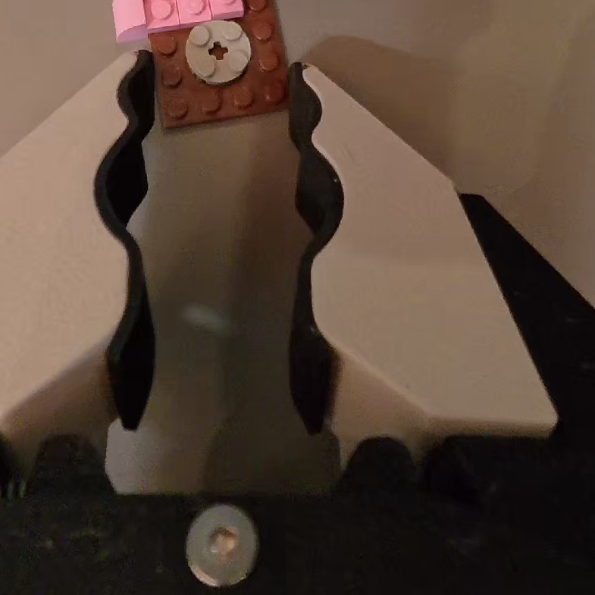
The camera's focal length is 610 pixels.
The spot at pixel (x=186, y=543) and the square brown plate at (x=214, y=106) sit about eleven centimetres from each other.
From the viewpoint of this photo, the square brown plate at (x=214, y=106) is fourteen centimetres away.
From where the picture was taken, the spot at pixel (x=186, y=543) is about six centimetres away.
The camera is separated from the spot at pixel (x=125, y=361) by seven centimetres.
